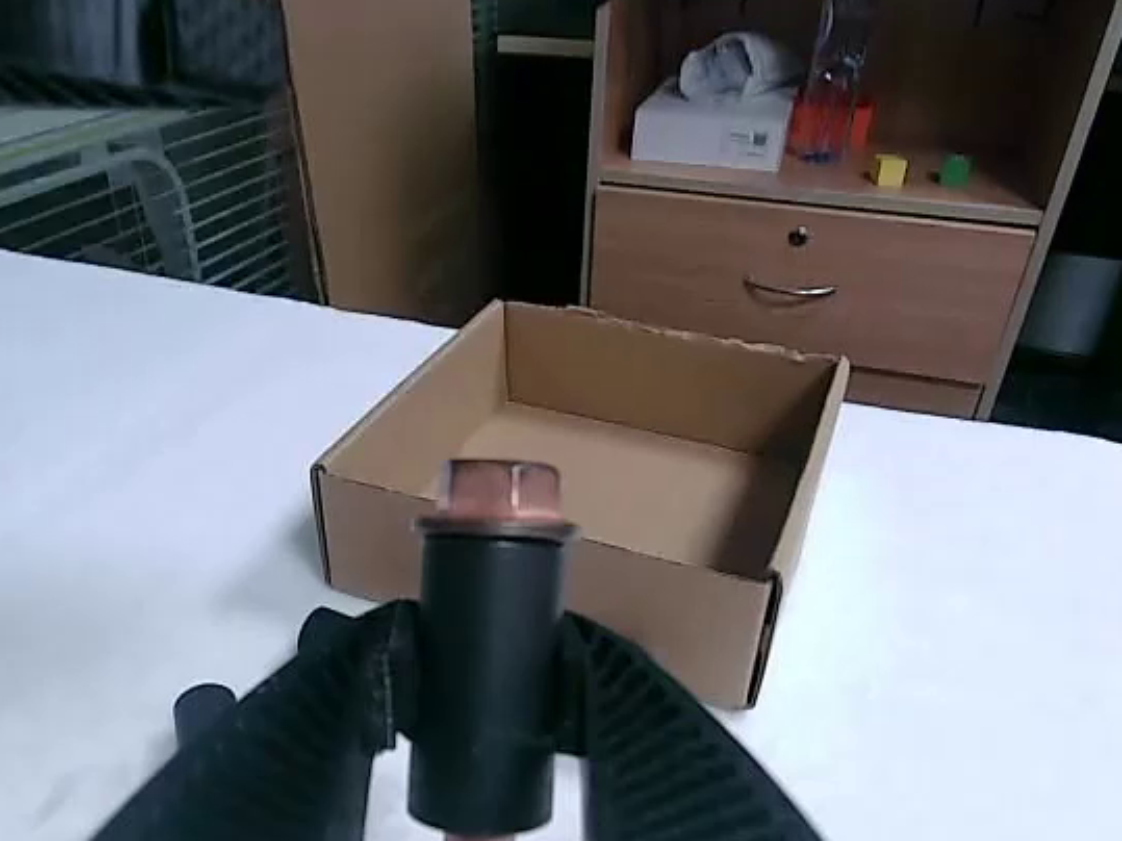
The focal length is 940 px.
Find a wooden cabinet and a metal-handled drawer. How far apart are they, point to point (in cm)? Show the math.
Wooden cabinet: pixel (654, 244), depth ~ 120.9 cm
Metal-handled drawer: pixel (873, 286), depth ~ 112.4 cm
Offset across the image ~ 25.9 cm
Depth offset = 120.9 - 112.4 = 8.5 cm
Distance = sqrt(offset across the image**2 + depth offset**2) = sqrt(25.9**2 + 8.5**2) = 27.3 cm
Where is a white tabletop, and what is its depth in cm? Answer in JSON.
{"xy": [21, 392], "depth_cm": 45.0}
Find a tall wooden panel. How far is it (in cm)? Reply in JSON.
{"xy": [384, 150], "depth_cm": 130.6}
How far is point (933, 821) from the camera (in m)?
0.254
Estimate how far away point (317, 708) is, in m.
0.110
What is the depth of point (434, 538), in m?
0.130
